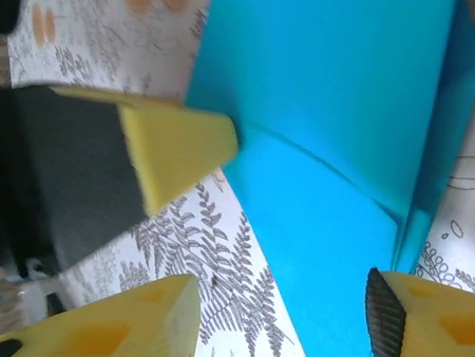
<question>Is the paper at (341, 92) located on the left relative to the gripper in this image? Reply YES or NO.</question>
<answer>NO.</answer>
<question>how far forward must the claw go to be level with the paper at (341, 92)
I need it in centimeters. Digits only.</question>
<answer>4.9</answer>
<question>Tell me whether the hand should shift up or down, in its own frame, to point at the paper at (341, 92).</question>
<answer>up</answer>
